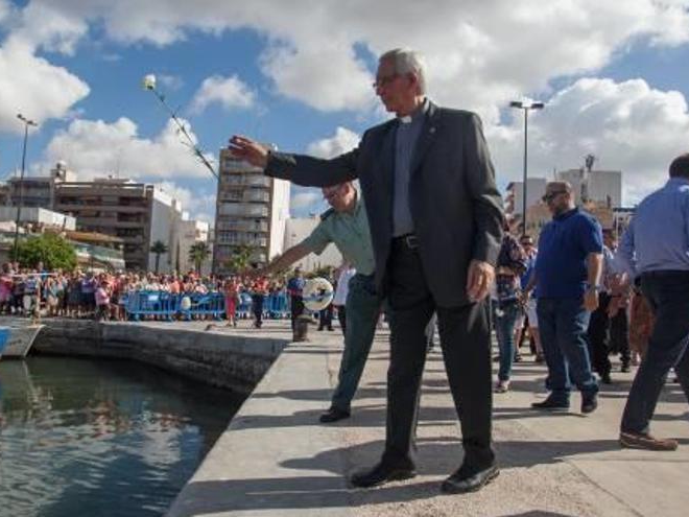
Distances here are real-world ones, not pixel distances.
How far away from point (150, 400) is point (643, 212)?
1253cm

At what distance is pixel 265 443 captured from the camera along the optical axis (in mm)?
4516

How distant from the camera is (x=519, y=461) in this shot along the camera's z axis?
4.15m

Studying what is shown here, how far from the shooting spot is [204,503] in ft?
10.6

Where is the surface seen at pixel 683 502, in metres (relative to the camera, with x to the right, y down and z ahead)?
(1.45, 1.04, 3.43)

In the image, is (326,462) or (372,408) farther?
(372,408)

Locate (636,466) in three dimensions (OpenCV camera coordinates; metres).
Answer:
(1.50, 1.07, 4.11)

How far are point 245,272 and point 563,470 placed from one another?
7.94 ft

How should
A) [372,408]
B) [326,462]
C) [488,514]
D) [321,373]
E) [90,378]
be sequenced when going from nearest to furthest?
1. [488,514]
2. [326,462]
3. [372,408]
4. [321,373]
5. [90,378]

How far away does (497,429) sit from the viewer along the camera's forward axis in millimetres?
5142

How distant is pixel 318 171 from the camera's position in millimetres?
3803

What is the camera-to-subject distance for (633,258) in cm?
540

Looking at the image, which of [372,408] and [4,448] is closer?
[372,408]

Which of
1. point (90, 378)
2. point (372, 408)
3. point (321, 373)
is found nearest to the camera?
point (372, 408)

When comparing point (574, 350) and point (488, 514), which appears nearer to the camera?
point (488, 514)

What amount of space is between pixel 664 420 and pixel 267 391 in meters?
3.24

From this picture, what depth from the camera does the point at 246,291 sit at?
31.0 meters

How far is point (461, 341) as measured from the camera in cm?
342

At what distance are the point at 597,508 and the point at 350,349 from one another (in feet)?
8.92

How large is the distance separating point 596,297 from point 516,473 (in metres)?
2.31

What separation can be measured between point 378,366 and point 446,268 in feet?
21.9

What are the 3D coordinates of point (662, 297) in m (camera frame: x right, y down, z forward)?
(1.91, 0.23, 4.81)

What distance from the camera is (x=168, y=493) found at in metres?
7.65
